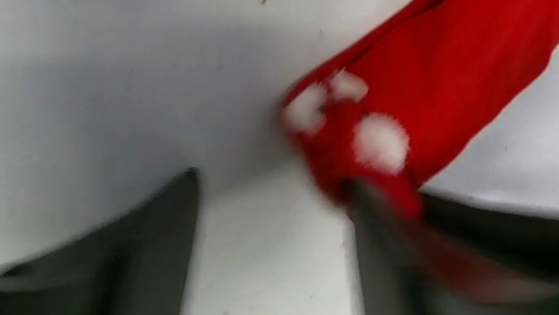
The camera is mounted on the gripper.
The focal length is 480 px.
Question: For the red sock, what's the left/right correction for the gripper?
Answer: right by 3.9 cm

Question: How much approach distance remains between the fingertips and the red sock?
Answer: approx. 3.2 cm

